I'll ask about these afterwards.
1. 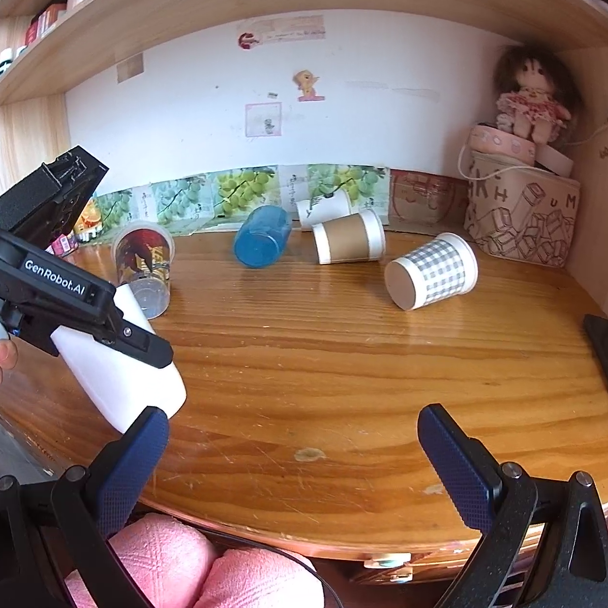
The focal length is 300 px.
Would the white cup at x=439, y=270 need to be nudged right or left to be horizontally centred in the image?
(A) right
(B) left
(B)
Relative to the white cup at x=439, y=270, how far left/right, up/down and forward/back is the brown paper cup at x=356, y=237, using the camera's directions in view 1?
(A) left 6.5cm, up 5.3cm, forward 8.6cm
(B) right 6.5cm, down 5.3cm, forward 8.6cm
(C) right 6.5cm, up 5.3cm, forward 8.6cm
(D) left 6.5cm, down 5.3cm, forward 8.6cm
(A)
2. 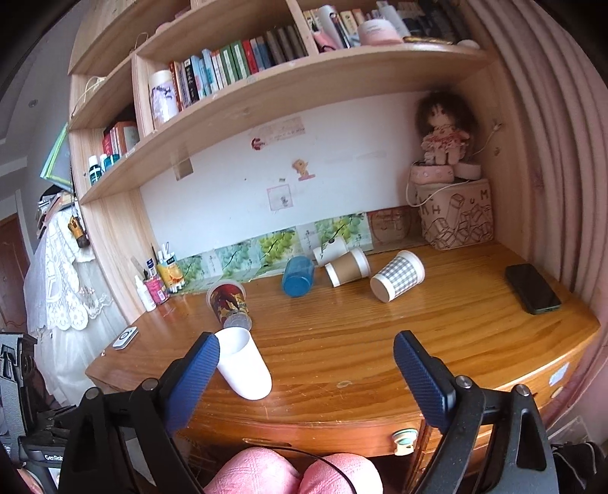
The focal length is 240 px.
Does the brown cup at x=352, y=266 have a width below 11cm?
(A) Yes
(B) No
(A)
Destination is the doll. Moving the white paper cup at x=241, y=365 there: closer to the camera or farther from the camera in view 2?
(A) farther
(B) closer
(A)
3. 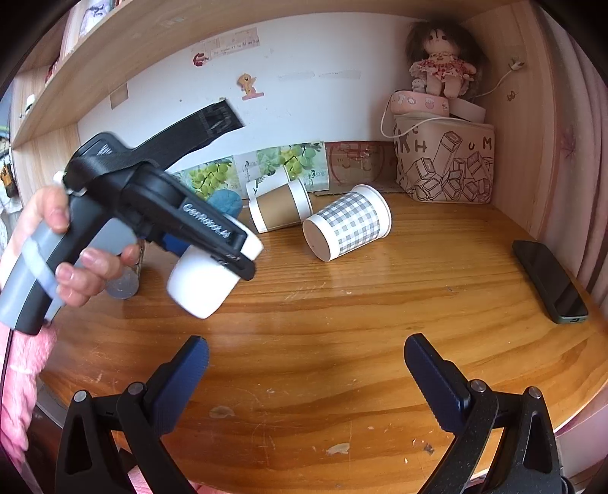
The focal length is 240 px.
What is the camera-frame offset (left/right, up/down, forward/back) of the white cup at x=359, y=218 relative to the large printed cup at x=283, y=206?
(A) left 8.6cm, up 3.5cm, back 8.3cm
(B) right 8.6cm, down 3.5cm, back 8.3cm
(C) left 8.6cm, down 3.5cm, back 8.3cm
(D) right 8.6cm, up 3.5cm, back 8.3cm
(B)
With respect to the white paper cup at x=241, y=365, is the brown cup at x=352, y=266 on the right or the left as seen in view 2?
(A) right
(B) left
(A)
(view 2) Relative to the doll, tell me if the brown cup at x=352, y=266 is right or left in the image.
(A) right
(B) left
(B)
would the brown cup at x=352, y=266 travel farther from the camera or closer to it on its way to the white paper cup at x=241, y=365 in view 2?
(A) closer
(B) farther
(A)
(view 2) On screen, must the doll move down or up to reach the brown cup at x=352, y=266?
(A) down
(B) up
(A)
